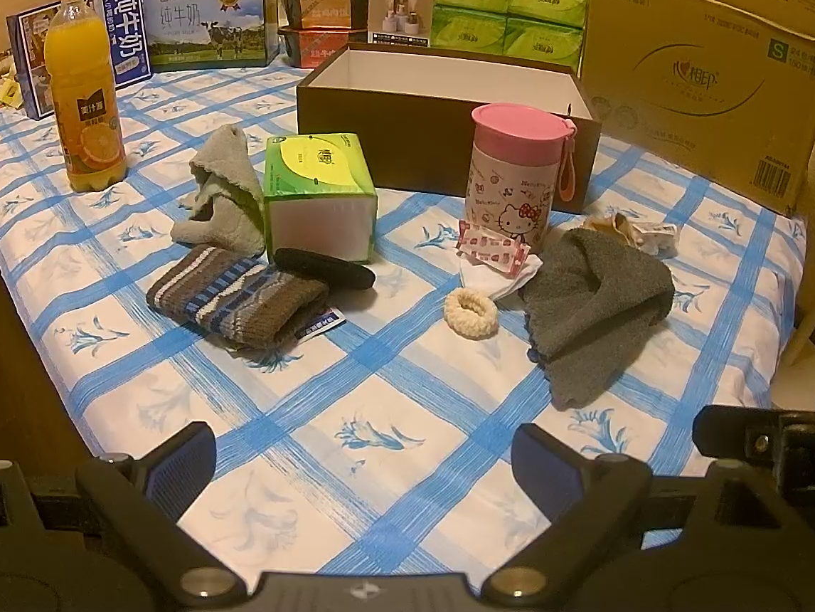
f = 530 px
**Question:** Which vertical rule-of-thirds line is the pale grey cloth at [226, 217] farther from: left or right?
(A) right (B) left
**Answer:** (A) right

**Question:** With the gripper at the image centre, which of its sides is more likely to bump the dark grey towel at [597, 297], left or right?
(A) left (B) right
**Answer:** (B) right

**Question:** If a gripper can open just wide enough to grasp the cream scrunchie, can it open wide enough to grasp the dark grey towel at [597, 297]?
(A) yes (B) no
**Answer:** (B) no

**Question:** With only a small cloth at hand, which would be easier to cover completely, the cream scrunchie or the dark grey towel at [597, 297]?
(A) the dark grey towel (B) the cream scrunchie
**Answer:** (B) the cream scrunchie

